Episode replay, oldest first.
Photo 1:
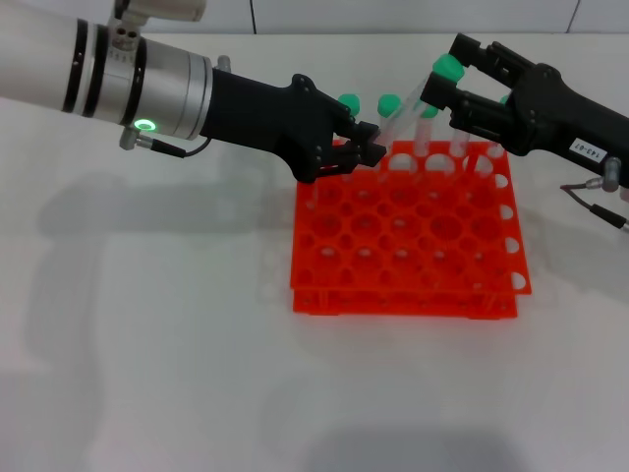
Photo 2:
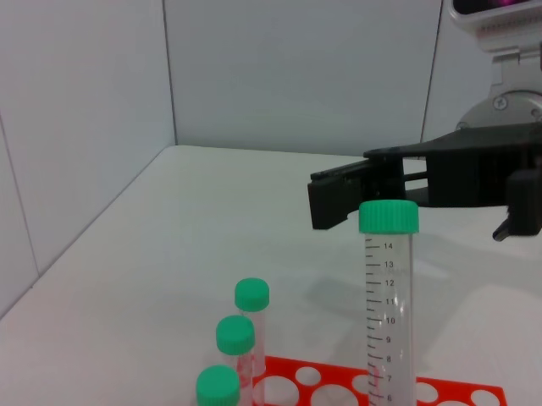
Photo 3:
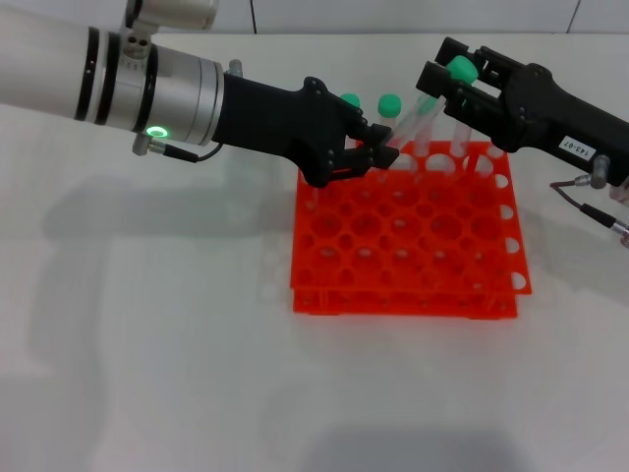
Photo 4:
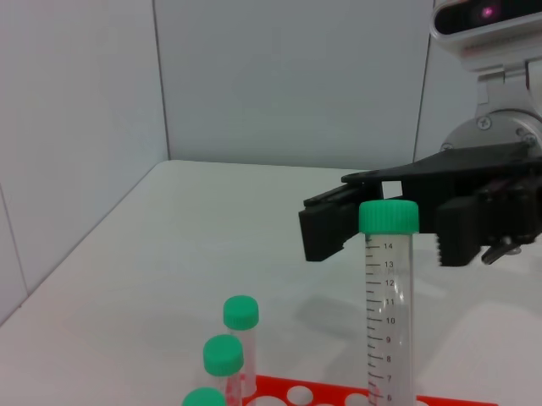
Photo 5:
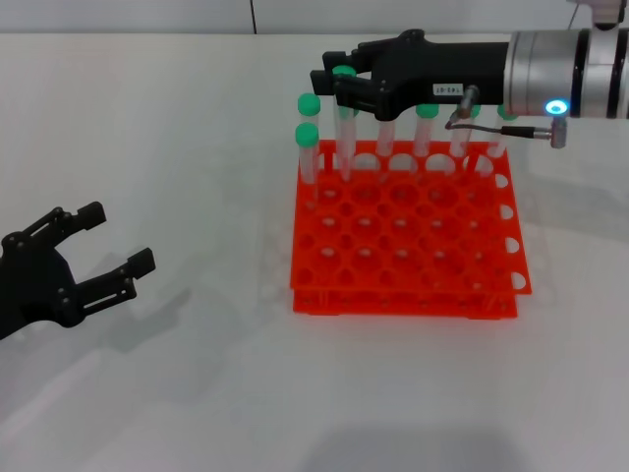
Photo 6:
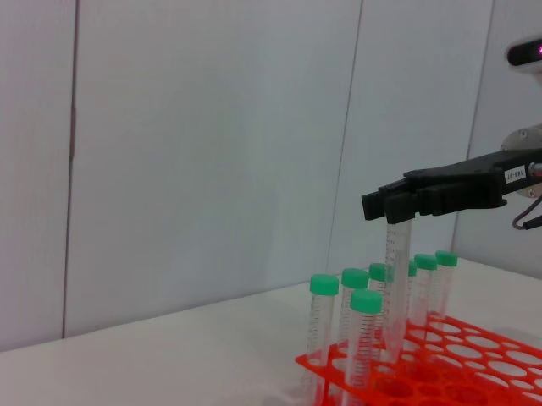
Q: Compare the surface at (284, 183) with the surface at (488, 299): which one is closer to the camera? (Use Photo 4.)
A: the surface at (488, 299)
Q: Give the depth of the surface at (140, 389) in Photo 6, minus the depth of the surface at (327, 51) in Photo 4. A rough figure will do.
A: -11 in
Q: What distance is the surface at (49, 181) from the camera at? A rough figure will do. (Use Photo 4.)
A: 20 in
